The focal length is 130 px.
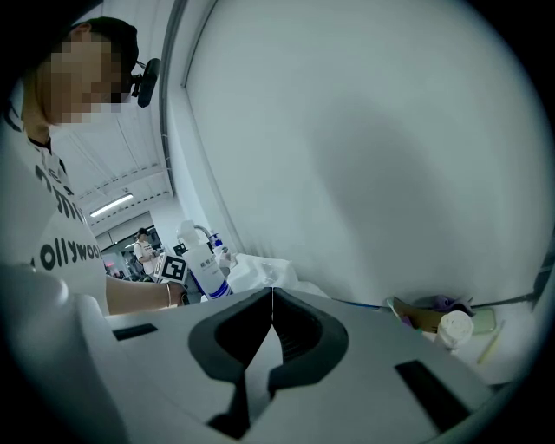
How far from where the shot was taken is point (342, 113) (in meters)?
0.252

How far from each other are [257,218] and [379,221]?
0.556 meters

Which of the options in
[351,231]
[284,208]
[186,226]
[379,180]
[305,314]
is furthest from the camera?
[284,208]

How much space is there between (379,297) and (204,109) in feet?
4.768

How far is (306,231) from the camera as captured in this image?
19.79 inches

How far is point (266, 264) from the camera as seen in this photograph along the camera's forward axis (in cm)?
36.5

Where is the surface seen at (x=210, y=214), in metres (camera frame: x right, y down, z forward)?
(-0.477, -0.072, 0.915)

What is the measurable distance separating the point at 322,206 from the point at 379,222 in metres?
0.179

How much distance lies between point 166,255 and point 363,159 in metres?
0.544

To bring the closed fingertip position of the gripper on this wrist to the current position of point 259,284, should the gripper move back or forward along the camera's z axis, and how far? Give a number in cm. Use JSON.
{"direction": "forward", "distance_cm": 27.2}

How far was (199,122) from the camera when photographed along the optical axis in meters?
0.826

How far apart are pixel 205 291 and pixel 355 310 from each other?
0.930ft

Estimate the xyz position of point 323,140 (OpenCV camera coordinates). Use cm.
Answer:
(13.9, -23.6, 32.1)

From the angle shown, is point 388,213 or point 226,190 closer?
point 388,213

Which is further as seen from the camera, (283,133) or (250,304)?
(283,133)

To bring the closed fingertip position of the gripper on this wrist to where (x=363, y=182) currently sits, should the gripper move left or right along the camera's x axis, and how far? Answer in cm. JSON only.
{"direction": "right", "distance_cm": 24.0}

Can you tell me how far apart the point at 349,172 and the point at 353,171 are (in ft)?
0.040

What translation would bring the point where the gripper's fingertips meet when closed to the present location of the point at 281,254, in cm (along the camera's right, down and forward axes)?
(4.4, 10.9, 58.1)

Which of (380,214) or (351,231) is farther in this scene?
(351,231)

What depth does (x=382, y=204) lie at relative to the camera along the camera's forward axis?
0.280m

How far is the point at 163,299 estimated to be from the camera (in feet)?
0.765

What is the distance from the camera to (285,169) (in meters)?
0.455

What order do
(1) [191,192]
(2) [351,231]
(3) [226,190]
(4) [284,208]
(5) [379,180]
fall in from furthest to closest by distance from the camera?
(1) [191,192]
(3) [226,190]
(4) [284,208]
(2) [351,231]
(5) [379,180]

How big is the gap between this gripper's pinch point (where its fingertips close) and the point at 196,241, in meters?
0.214

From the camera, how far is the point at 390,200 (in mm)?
262

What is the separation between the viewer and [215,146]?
30.11 inches

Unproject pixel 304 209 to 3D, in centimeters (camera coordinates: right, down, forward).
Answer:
(11.0, -5.4, 46.7)
